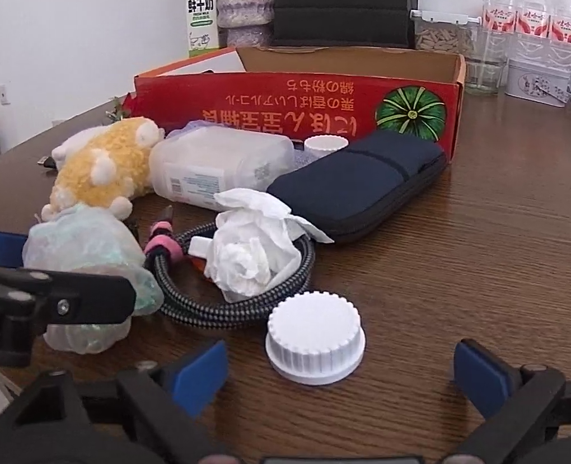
Question: I'm wondering how far the crumpled iridescent plastic bag seen at <84, 245> is from the white cap seen at <314, 337>. Answer in a sentence.
Answer: The distance from the white cap seen at <314, 337> to the crumpled iridescent plastic bag seen at <84, 245> is 0.102 meters.

Question: Depth of the navy pouch seen at <365, 183> from the viewer? Answer in a sentence.
Answer: In camera coordinates, the navy pouch seen at <365, 183> has a depth of 0.250 meters.

Question: Which has more distance from the camera: the white cap seen at <314, 337> or the yellow-and-white plush toy seen at <102, 171>? Answer in a sentence.
Answer: Ranking the yellow-and-white plush toy seen at <102, 171> and the white cap seen at <314, 337> by depth, the farther comes out as the yellow-and-white plush toy.

Question: need distance the red cardboard box seen at <298, 104> to the yellow-and-white plush toy seen at <102, 171>
Answer in a sentence.
Answer: The yellow-and-white plush toy seen at <102, 171> lies at a distance from the red cardboard box seen at <298, 104> of about 0.183 meters.

Question: distance camera the red cardboard box seen at <298, 104>
Answer in a sentence.
Answer: Relative to the camera, the red cardboard box seen at <298, 104> sits at a depth of 0.360 meters.

Question: How much farther than the point at <291, 20> is the point at <65, 47> from the camera? Answer in a sentence.
Answer: The difference in camera distance, the point at <65, 47> minus the point at <291, 20>, is 0.435 meters.

